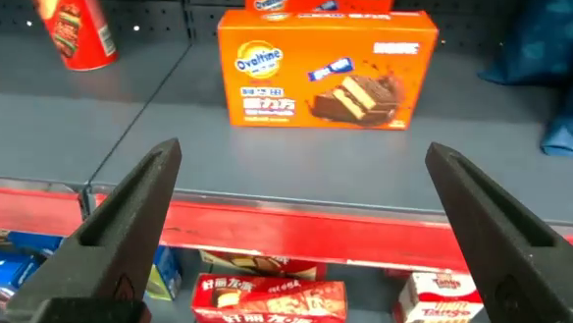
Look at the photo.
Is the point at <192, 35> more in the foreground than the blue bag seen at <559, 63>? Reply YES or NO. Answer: NO
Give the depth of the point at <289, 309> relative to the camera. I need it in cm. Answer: 48.6 centimetres
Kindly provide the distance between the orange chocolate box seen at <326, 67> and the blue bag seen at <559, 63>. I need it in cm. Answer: 27.8 centimetres
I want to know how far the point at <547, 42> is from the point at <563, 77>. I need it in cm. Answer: 4.6 centimetres
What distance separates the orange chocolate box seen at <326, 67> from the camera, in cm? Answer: 29.4 centimetres
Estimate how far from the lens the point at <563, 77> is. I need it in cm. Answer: 36.7 centimetres
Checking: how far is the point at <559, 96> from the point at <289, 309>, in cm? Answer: 45.6 centimetres
